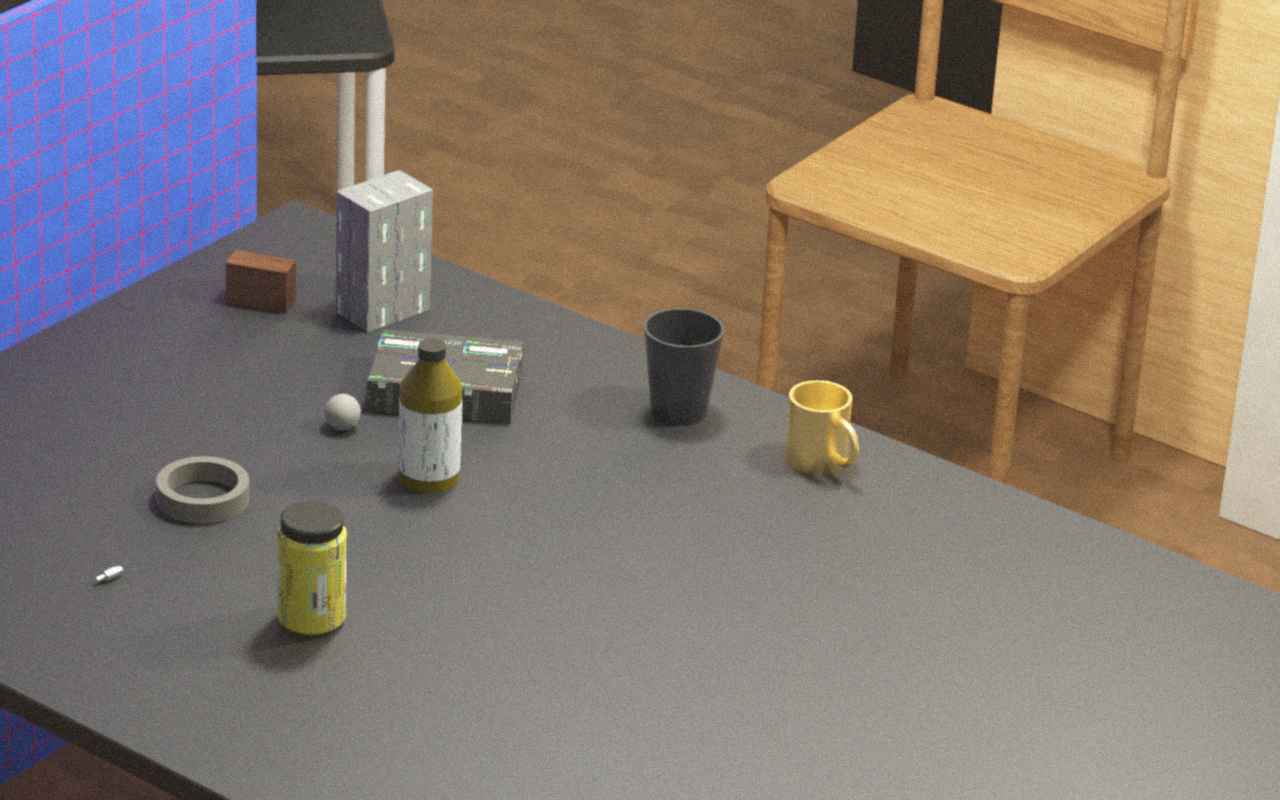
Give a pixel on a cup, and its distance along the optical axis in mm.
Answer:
(681, 363), 4208 mm

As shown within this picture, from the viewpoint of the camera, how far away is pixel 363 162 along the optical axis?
626.7 cm

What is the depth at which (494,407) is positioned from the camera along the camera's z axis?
4238mm

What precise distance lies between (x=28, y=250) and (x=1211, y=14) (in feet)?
5.737

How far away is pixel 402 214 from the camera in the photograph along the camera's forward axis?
4.370 m

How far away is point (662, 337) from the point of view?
4275mm

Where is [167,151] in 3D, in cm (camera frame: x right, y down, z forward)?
(-56.7, -29.8, 457.7)

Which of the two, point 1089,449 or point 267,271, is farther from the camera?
point 1089,449

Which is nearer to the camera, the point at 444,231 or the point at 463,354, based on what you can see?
the point at 463,354

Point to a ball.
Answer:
(342, 412)

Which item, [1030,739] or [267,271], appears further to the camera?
[267,271]

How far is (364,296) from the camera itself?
14.413ft

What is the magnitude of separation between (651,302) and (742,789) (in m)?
2.293

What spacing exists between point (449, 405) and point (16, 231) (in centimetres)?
64.7

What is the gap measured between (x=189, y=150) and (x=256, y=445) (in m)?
0.570

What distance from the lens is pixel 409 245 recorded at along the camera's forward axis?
4398 millimetres

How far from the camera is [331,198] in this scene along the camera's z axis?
20.176 feet

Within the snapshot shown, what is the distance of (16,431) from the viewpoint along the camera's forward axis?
4.181 m

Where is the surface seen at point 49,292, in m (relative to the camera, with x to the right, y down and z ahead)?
(-0.694, -0.126, 4.485)
